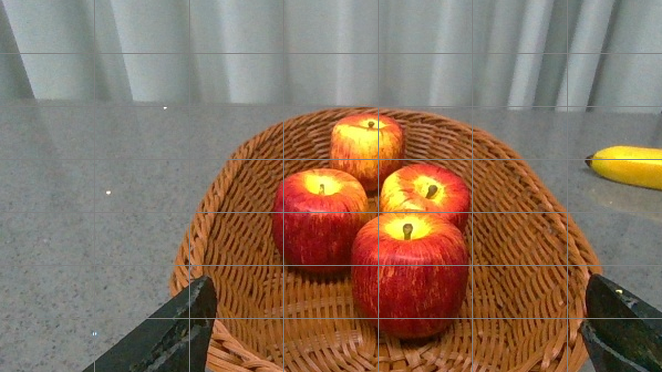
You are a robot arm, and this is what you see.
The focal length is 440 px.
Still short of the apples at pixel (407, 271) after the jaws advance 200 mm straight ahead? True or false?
false
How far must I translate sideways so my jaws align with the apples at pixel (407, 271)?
19 mm to the right
